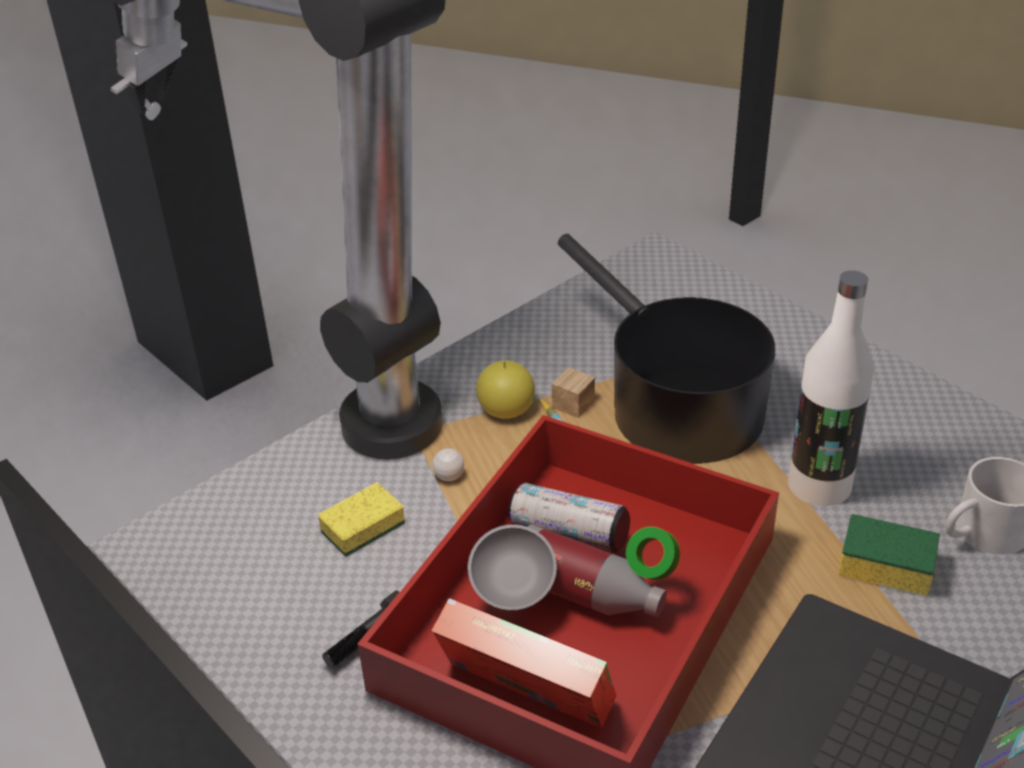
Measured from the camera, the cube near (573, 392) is 164 centimeters away.
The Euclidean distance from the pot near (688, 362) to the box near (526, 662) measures 61 centimeters.
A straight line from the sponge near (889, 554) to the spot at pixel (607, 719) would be 37 centimeters long.
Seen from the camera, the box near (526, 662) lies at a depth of 124 centimeters.
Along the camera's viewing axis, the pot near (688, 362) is 173 centimeters out.
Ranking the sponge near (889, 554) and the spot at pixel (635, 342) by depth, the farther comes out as the spot at pixel (635, 342).
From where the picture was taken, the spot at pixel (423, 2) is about 125 centimeters away.
